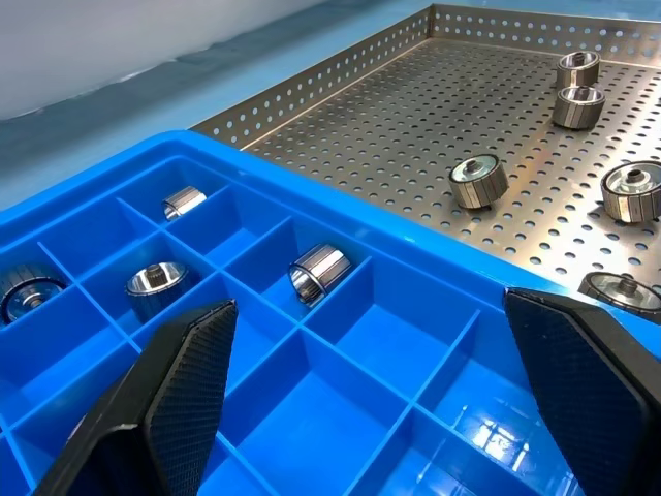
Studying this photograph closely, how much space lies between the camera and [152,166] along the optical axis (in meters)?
0.264

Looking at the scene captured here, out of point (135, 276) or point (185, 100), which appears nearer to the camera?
point (135, 276)

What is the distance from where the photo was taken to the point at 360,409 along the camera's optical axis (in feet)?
0.579

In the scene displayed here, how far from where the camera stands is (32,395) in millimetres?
192

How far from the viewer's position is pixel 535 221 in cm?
26.5

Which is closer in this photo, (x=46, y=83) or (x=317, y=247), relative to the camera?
(x=317, y=247)

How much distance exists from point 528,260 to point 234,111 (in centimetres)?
27.5

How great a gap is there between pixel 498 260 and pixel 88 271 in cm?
22.9

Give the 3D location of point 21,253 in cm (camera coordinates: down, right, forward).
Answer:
(0.2, -16.7, 21.7)

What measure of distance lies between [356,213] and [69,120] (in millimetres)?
392

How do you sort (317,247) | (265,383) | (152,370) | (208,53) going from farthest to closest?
(208,53)
(317,247)
(265,383)
(152,370)

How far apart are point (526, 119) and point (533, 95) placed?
0.172ft

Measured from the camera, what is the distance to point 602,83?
1.322ft

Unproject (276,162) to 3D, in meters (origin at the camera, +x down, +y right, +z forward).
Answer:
(-0.076, -0.048, 0.355)

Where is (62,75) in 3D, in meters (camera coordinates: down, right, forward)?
(-0.203, -0.313, 0.469)

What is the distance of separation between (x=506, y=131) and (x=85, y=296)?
33.9 cm

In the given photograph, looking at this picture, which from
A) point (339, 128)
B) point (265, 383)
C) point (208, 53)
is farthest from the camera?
point (208, 53)

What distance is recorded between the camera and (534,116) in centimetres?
36.9

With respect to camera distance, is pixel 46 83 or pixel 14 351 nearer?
pixel 14 351

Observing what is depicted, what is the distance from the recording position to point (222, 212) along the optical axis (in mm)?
256

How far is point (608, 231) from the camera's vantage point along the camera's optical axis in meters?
0.253

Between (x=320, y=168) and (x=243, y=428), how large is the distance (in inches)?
8.83

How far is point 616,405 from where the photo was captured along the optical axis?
0.063 metres
